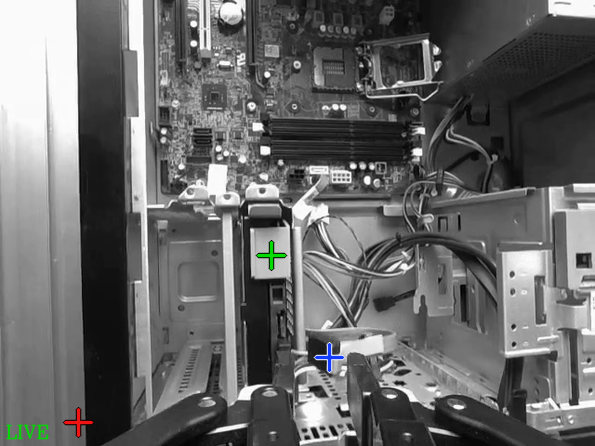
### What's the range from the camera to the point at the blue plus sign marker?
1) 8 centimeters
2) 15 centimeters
2)

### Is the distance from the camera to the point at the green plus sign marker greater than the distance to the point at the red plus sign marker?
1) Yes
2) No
2)

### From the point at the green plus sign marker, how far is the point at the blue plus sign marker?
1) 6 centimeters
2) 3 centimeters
1)

